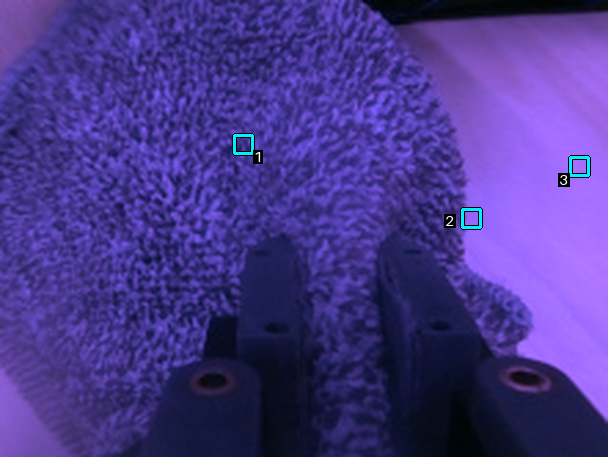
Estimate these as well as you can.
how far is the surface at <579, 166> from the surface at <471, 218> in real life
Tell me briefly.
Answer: About 2.7 cm.
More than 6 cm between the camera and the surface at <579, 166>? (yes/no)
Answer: Yes.
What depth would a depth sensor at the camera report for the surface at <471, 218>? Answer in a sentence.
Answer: The camera is 14.0 cm from the surface at <471, 218>.
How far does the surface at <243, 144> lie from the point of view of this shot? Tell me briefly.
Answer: Estimated at 11.3 cm.
